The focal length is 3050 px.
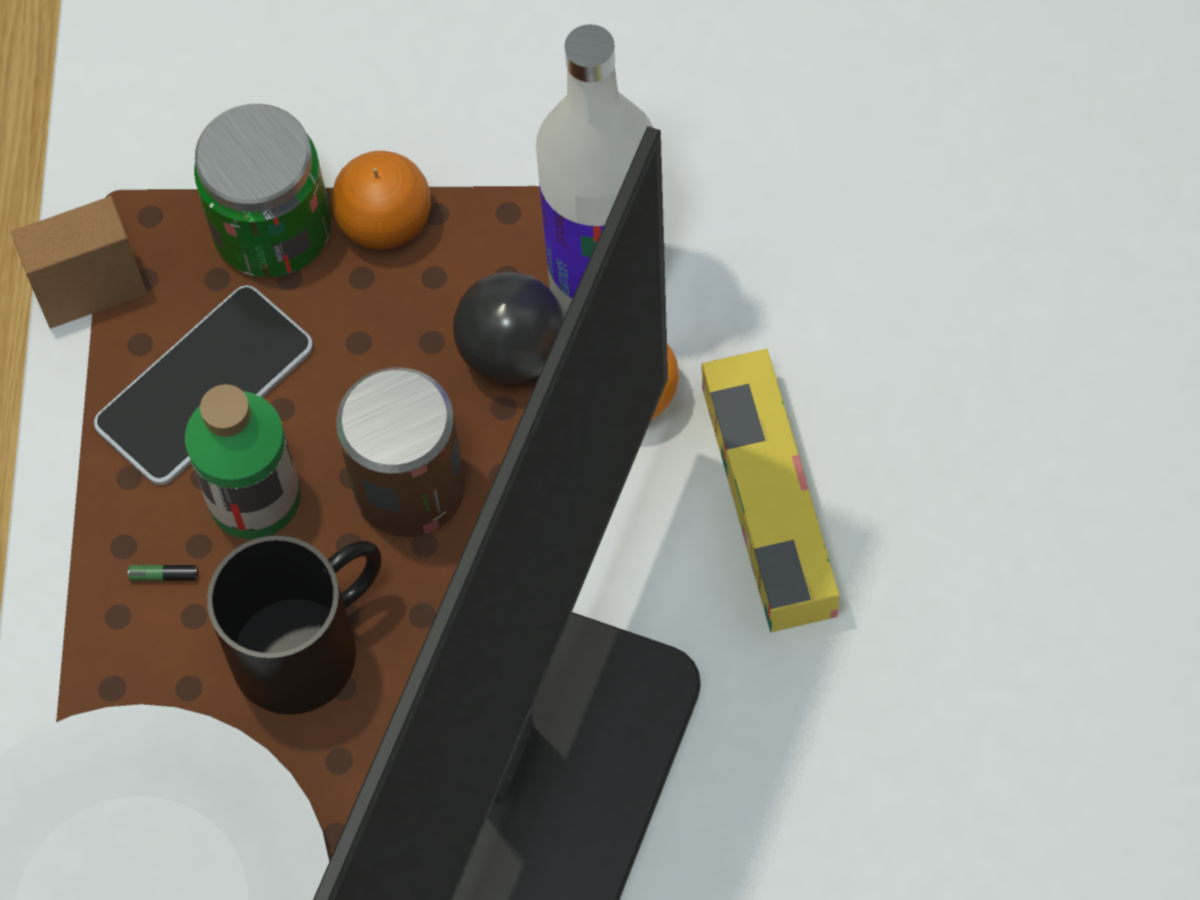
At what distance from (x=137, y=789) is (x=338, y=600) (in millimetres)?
187

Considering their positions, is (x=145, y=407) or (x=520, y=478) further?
(x=145, y=407)

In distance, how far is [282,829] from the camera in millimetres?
1906

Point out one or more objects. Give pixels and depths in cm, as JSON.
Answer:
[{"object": "bottle", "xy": [243, 463], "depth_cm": 191.6}, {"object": "monitor", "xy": [512, 621], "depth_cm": 170.5}]

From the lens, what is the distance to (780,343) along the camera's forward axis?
6.746 ft

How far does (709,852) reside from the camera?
1.908 m

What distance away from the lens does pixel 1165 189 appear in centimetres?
209.6

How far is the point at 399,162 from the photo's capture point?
2059 mm

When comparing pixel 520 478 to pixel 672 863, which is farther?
pixel 672 863

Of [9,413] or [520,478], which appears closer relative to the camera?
[520,478]

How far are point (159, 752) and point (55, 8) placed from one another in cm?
135.6

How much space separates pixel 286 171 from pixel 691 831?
0.507 meters

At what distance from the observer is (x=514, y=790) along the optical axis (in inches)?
75.52

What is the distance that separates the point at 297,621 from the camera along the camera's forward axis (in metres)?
1.978

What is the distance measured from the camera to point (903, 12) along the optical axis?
2.164 meters

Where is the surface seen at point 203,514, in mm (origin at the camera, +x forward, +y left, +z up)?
(2016, 262, -43)

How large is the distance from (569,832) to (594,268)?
43.5cm

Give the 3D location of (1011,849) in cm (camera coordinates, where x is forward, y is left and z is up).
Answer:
(190.2, -25.7, -24.9)
